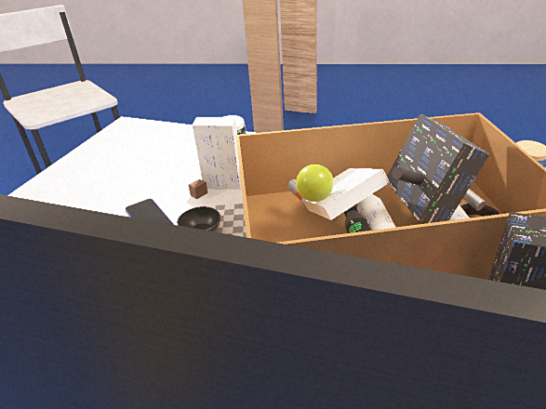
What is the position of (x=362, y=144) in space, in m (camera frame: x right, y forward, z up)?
(0.219, 1.076, 0.146)

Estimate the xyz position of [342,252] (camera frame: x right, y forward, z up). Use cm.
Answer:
(11.7, 73.8, -8.0)

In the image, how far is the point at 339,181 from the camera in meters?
0.98

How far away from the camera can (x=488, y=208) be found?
98.6 centimetres

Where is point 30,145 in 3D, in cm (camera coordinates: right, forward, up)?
(-131.3, 254.5, 32.1)

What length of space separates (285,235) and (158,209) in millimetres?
321

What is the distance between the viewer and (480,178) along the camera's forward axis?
3.562 ft

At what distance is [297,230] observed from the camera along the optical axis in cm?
100.1

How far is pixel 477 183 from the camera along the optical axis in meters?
1.10

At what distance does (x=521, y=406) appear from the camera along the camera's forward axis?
21.4 cm

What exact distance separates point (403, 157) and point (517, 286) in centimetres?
83.0

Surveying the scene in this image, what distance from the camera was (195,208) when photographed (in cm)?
104.1

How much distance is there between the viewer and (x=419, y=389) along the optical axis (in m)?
0.23

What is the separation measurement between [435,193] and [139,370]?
666mm

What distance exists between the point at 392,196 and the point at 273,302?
35.83 inches

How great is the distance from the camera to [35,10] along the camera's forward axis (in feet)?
7.55
